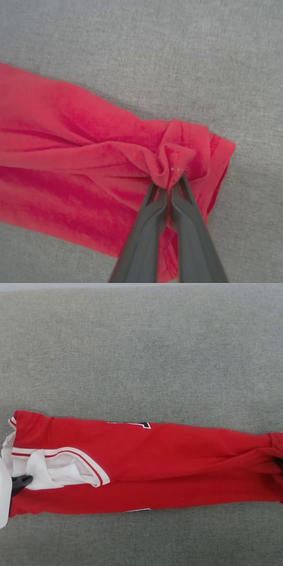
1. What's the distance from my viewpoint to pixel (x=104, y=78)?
15.9 centimetres
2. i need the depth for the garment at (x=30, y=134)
14.7 centimetres
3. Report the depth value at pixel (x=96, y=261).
15.4 centimetres
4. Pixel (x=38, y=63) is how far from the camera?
17.6 centimetres
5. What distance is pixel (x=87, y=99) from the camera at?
13.9 centimetres
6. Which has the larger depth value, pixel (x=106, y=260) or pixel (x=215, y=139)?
pixel (x=106, y=260)
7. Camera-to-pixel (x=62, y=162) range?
13.4 centimetres
